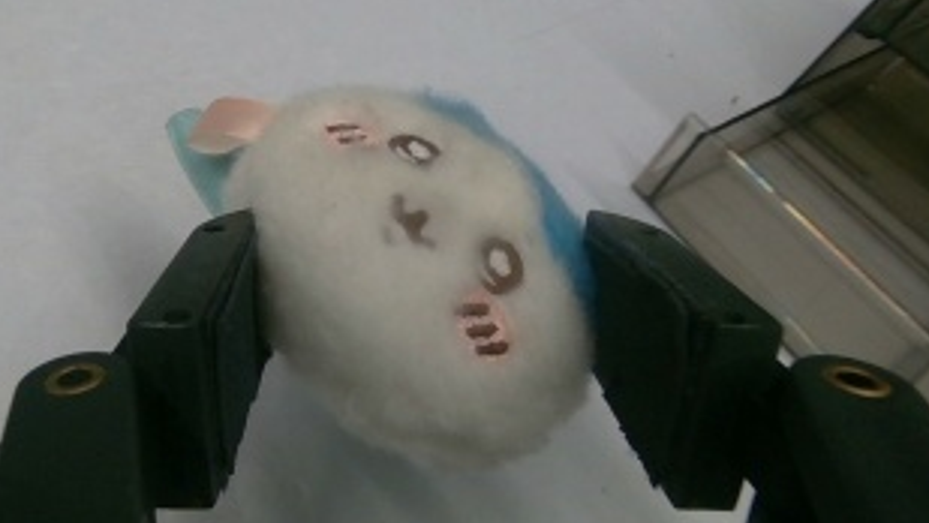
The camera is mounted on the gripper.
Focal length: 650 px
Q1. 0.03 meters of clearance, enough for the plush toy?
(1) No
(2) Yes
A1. 1

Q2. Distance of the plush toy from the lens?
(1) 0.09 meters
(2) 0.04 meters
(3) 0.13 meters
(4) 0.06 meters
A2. 1

